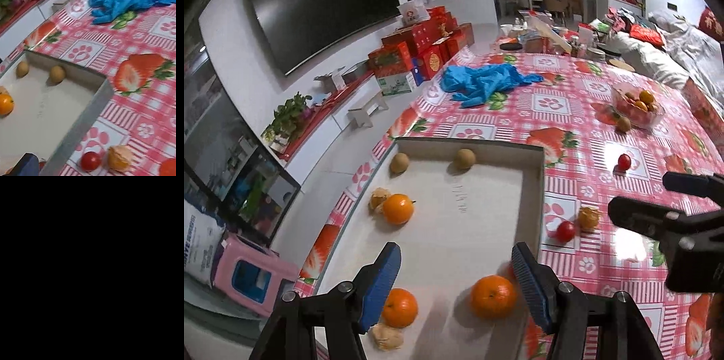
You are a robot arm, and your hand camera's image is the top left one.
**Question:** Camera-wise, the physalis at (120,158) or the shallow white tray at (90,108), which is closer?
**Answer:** It looks like the physalis is nearer.

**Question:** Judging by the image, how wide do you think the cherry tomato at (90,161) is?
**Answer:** Close to 26 millimetres.

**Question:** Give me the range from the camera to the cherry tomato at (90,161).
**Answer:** It's roughly 189 millimetres from the lens.

